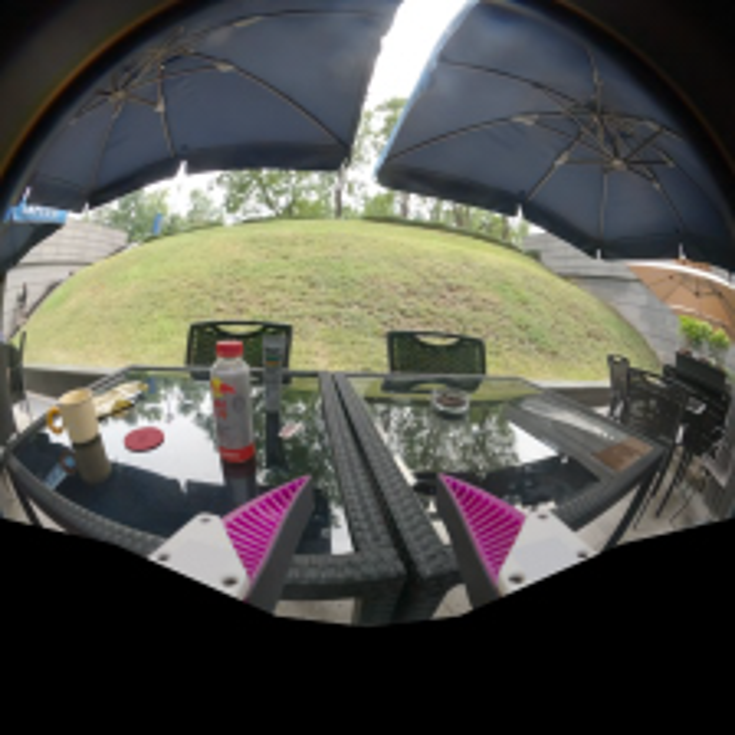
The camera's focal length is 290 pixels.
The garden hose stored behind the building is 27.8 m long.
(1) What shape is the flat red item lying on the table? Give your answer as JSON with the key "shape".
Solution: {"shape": "round"}
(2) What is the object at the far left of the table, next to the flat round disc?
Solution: A mug with a handle
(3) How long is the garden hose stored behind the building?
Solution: 27.8 m
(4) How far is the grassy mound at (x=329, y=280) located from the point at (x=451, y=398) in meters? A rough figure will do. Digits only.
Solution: 3.5
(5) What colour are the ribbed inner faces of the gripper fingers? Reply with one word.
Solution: Magenta
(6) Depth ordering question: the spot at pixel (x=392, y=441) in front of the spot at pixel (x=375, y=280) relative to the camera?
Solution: Yes.
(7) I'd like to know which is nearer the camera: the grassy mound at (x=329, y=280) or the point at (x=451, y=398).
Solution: point at (x=451, y=398)
